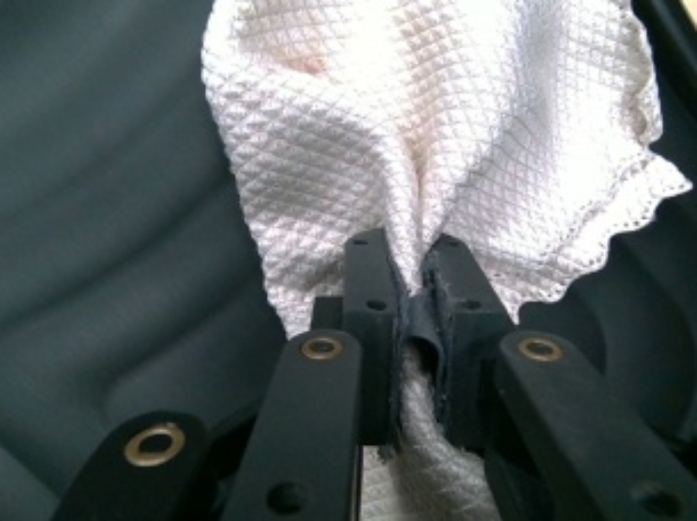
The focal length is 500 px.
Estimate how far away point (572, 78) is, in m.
0.111
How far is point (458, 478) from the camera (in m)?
0.080
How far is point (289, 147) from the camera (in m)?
0.103
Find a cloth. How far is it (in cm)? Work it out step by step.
Position in the image: (435, 99)
Edges: (231, 157), (658, 113)
Span in pixels = sqrt((658 - 231)^2 + (157 - 113)^2) = 429 px
Actual span: about 9.3 cm
Depth = focal length * actual span / span in pixels = 500 * 9.3 / 429 = 10.8 cm
